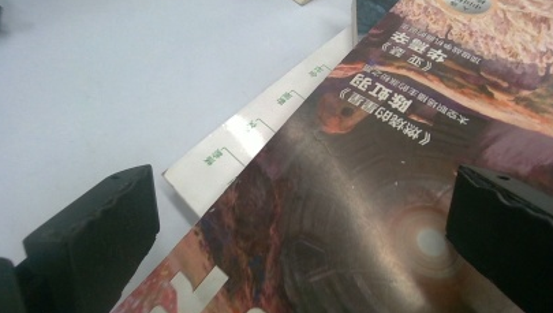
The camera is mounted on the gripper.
(1) the point at x=508, y=224 further from lens than the reddish-brown cover at x=398, y=163
Solution: no
(2) Does the point at x=141, y=66 appear closer to the camera than the point at x=115, y=186 in this picture?
Solution: no
(3) For the log: distance between the reddish-brown cover at x=398, y=163 and the point at x=59, y=116? Round it.
Solution: My estimate is 17 centimeters.
(4) What is the Euclidean distance between the point at x=403, y=201 and the point at x=141, y=66? Round it.
Solution: Close to 16 centimeters.
(5) How far apart are the point at x=115, y=186 and the point at x=388, y=11 in real space, point to point? Round it.
Solution: 14 centimeters
